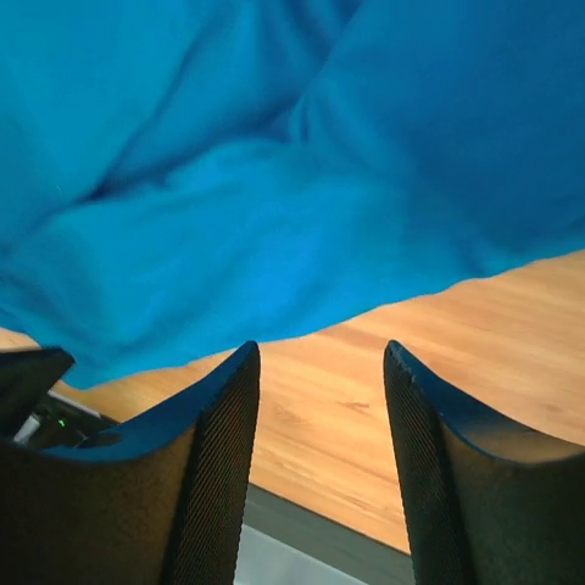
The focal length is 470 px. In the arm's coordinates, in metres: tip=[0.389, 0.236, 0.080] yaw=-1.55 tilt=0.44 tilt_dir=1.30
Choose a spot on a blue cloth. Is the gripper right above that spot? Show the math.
Blue cloth: pixel (180, 179)
Going straight down, the gripper lands at: (384, 251)
Offset right in the picture: about -0.095 m
Offset up in the picture: about 0.011 m
Picture right, in the arm's axes = (cos(yaw), sin(yaw)) = (cos(-1.55), sin(-1.55)) = (0.021, -1.000)
Picture up, in the arm's axes = (-sin(yaw), cos(yaw)) = (1.000, 0.021)
Move = offset right * picture right + offset up * picture up = -0.095 * (0.021, -1.000) + 0.011 * (1.000, 0.021) = (0.009, 0.095) m
Goal = tip + move = (0.389, 0.236) + (0.009, 0.095) = (0.398, 0.331) m
Length of the move = sqrt(0.009^2 + 0.095^2) = 0.095 m
Lined up (within 0.02 m)? 0.095 >= 0.02, so no
